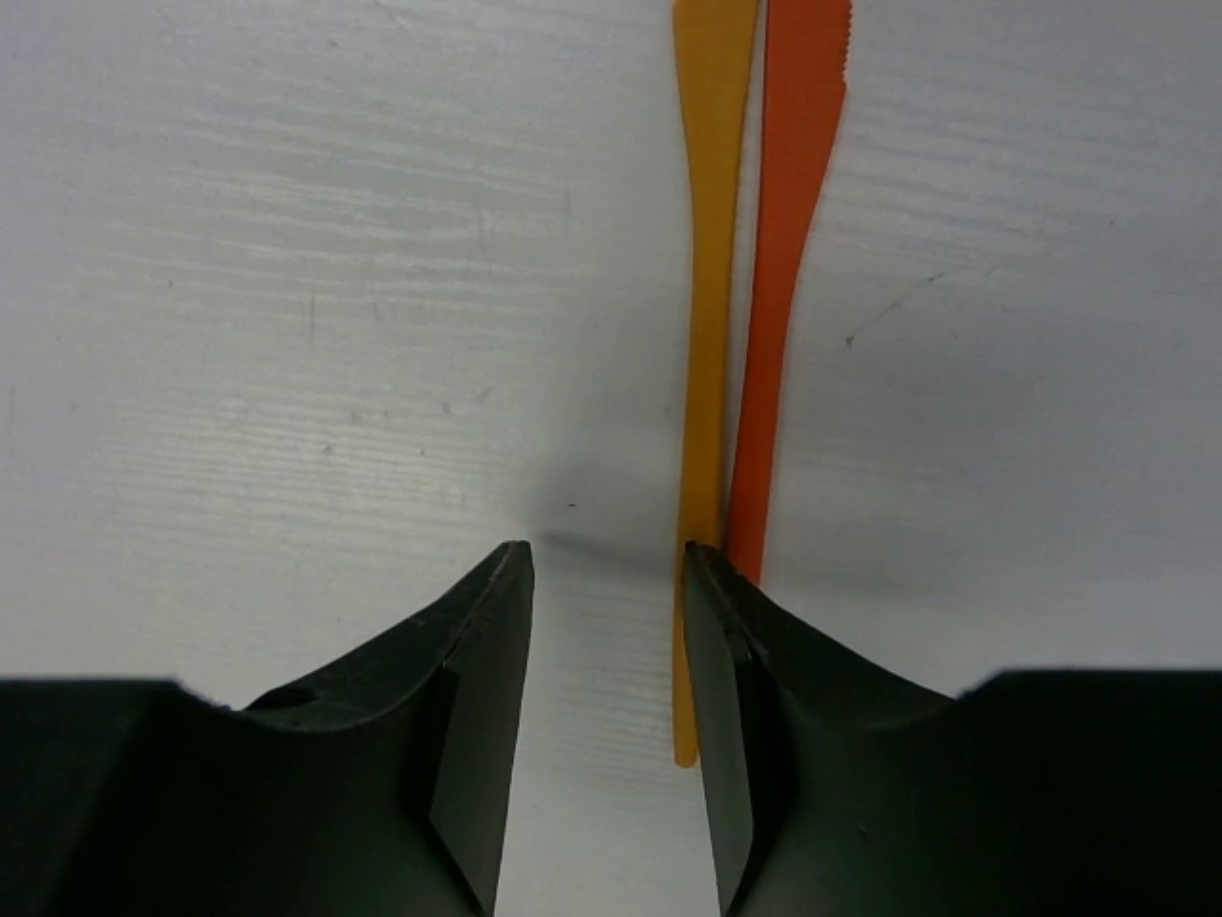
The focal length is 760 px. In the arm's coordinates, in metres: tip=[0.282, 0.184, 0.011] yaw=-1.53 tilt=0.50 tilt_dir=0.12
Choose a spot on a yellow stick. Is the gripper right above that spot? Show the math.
Yellow stick: pixel (713, 287)
Going straight down, the gripper lands at: (607, 541)
Offset right in the picture ≈ 0.020 m
Offset up in the picture ≈ 0.052 m
Picture right, in the arm's axes = (cos(yaw), sin(yaw)) = (cos(-1.53), sin(-1.53)) = (0.041, -0.999)
Picture up, in the arm's axes = (-sin(yaw), cos(yaw)) = (0.999, 0.041)
Move = offset right × picture right + offset up × picture up = 0.020 × (0.041, -0.999) + 0.052 × (0.999, 0.041) = (0.053, -0.018) m
Goal = tip + move = (0.282, 0.184) + (0.053, -0.018) = (0.335, 0.166) m
Length of the move = √(0.053² + (-0.018)²) = 0.056 m
Lined up (within 0.02 m)? 0.056 ≥ 0.02, so no
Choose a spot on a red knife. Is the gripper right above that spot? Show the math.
Red knife: pixel (787, 287)
Going straight down, the gripper lands at: (607, 541)
Offset right in the picture ≈ 0.033 m
Offset up in the picture ≈ 0.053 m
Picture right, in the arm's axes = (cos(yaw), sin(yaw)) = (cos(-1.53), sin(-1.53)) = (0.041, -0.999)
Picture up, in the arm's axes = (-sin(yaw), cos(yaw)) = (0.999, 0.041)
Move = offset right × picture right + offset up × picture up = 0.033 × (0.041, -0.999) + 0.053 × (0.999, 0.041) = (0.054, -0.031) m
Goal = tip + move = (0.282, 0.184) + (0.054, -0.031) = (0.336, 0.153) m
Length of the move = √(0.054² + (-0.031)²) = 0.062 m
Lined up (within 0.02 m)? 0.062 ≥ 0.02, so no
